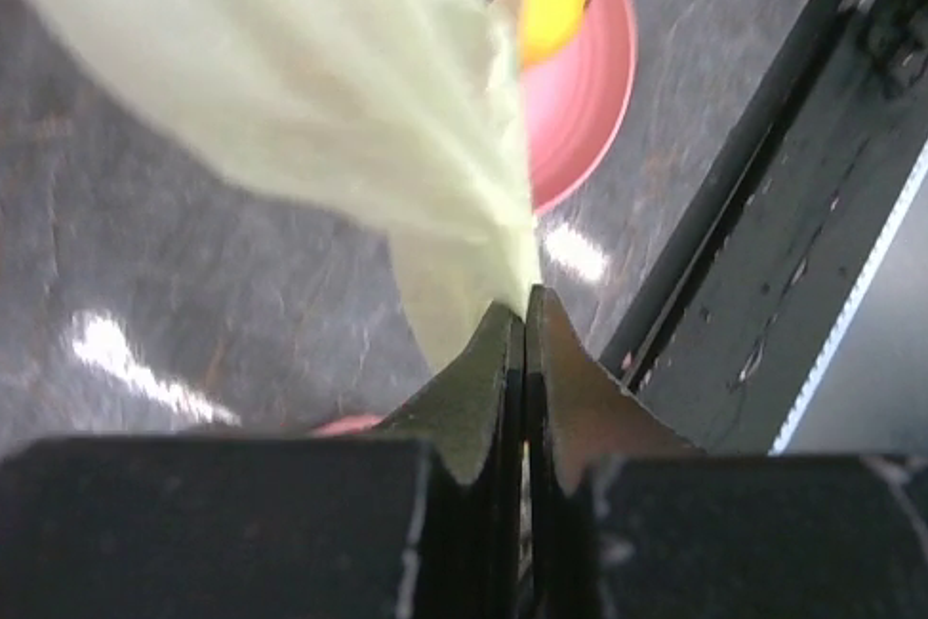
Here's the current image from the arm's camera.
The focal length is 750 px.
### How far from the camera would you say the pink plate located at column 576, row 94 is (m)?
0.415 metres

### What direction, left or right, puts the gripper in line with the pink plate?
right

